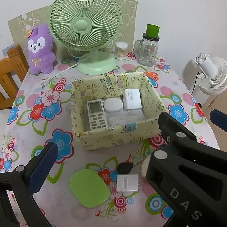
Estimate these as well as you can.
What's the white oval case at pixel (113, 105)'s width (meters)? about 0.055 meters
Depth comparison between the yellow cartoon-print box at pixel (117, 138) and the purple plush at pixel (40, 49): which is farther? the purple plush
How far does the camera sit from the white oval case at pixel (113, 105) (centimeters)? about 33.8 centimeters
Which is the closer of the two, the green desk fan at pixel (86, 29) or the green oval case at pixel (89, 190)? the green oval case
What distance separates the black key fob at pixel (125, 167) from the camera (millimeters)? about 255 millimeters
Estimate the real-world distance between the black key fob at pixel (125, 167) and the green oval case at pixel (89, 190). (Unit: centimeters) about 9.7 centimeters
